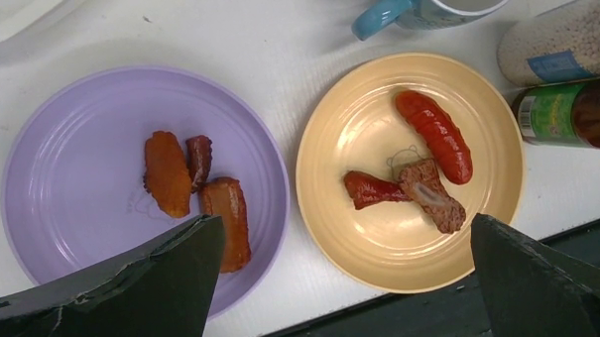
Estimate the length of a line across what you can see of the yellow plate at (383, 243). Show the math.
Actual span: about 19.7 cm
Opposite edges: (336, 264), (480, 76)
Apparent span = sqrt((480 - 336)^2 + (264 - 76)^2) = 237 px
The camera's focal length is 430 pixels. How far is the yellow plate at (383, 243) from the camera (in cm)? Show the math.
Depth = focal length * actual span / apparent span = 430 * 19.7 / 237 = 35.7 cm
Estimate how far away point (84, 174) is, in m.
0.320
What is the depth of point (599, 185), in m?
0.426
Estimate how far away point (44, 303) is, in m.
0.072
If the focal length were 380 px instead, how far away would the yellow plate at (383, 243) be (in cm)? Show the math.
Depth = focal length * actual span / apparent span = 380 * 19.7 / 237 = 31.6 cm
